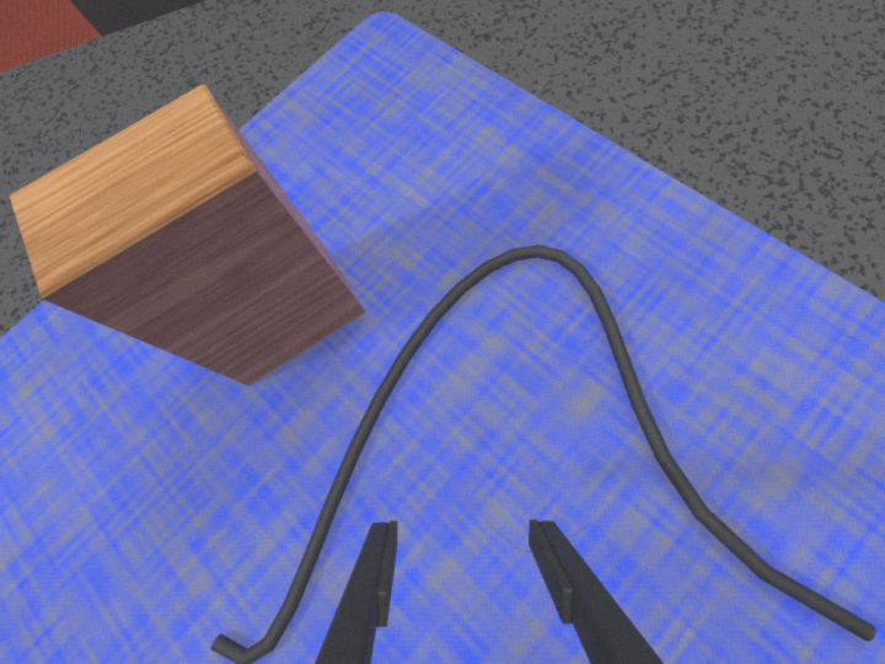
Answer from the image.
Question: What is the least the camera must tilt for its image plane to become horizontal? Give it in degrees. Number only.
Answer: 20

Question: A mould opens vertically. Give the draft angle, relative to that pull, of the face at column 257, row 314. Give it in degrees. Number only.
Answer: 0

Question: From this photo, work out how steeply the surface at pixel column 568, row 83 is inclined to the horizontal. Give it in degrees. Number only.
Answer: 0

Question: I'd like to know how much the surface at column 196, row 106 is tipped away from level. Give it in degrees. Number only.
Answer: 0

